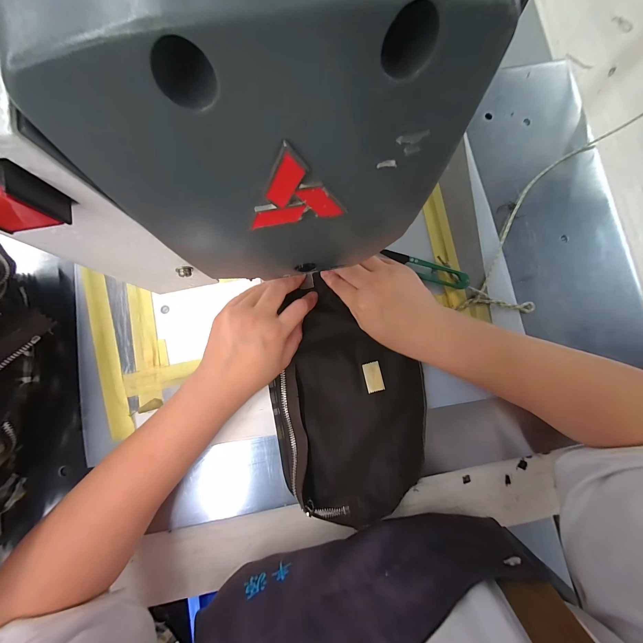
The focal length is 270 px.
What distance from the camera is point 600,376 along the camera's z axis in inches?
8.83

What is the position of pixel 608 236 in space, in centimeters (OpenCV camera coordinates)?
(34.0, -10.1, 32.1)

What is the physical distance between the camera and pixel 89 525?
8.22 inches

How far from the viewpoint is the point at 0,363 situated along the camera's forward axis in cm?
22.9

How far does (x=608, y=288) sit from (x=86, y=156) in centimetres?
45.5

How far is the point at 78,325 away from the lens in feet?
0.961

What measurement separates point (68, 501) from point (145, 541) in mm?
99

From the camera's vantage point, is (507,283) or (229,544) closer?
(229,544)

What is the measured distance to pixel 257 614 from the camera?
19.8 centimetres

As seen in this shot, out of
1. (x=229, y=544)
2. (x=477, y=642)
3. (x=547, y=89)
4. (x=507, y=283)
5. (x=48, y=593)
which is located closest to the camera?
(x=477, y=642)

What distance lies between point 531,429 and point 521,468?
0.048m

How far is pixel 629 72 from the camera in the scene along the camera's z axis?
372 millimetres

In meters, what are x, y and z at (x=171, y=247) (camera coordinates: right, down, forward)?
(-0.062, -0.031, 0.112)

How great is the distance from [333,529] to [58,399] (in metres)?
0.343

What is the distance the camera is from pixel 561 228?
1.040 feet

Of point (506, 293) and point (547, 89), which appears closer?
point (506, 293)

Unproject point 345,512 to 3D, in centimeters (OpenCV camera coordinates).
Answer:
(2.3, 19.1, 27.0)

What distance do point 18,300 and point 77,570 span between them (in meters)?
0.268

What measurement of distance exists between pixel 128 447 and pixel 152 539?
12.4cm

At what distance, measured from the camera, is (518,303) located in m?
0.305

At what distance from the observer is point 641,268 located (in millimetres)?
330

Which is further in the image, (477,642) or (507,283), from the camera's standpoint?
(507,283)

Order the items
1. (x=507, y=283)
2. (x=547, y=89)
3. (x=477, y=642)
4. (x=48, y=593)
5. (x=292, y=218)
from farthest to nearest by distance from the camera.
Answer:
(x=547, y=89) → (x=507, y=283) → (x=48, y=593) → (x=477, y=642) → (x=292, y=218)
